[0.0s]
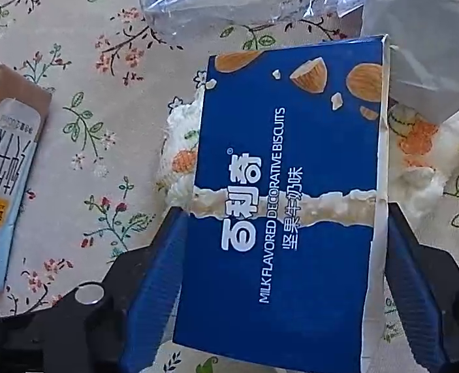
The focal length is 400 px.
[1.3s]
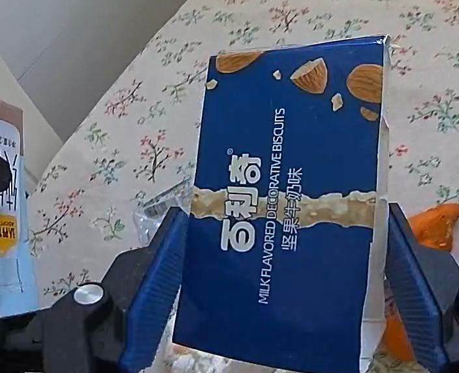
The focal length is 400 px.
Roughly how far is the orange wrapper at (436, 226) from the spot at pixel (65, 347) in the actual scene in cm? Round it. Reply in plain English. roughly 23 centimeters
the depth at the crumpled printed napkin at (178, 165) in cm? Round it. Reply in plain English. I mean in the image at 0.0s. 16 centimeters.
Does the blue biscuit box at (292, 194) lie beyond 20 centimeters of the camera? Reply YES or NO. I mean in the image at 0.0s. NO.
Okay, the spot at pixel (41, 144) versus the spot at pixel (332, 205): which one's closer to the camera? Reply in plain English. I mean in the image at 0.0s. I'd say the spot at pixel (332, 205).
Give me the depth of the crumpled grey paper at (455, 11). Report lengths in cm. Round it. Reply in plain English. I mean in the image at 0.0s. It's roughly 9 centimeters from the lens.
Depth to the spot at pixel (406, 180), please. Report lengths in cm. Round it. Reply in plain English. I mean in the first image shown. Around 14 centimeters.
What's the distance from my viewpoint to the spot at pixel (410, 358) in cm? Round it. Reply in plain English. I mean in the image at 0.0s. It's roughly 15 centimeters from the lens.
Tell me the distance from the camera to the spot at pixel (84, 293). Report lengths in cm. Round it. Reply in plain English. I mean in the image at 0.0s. The camera is 8 centimeters from the spot at pixel (84, 293).
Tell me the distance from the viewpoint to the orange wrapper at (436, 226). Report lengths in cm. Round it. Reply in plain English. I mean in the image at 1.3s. The camera is 23 centimeters from the orange wrapper at (436, 226).
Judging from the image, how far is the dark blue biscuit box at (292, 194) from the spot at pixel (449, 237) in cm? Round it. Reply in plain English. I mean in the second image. That's roughly 18 centimeters.
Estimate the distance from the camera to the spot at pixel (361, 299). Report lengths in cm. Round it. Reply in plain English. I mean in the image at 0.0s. Close to 9 centimeters.
